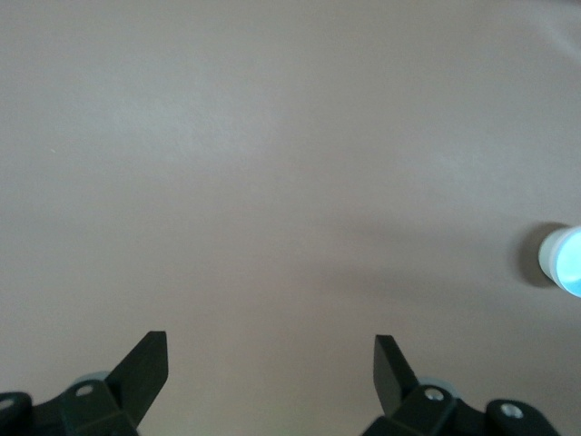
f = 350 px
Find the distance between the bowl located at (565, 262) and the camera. about 0.574 meters
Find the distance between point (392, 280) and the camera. about 0.624 meters
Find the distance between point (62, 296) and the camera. about 0.621 meters
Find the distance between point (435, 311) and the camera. about 0.631 meters
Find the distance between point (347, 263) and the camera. about 0.619 meters
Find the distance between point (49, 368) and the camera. about 0.637 meters
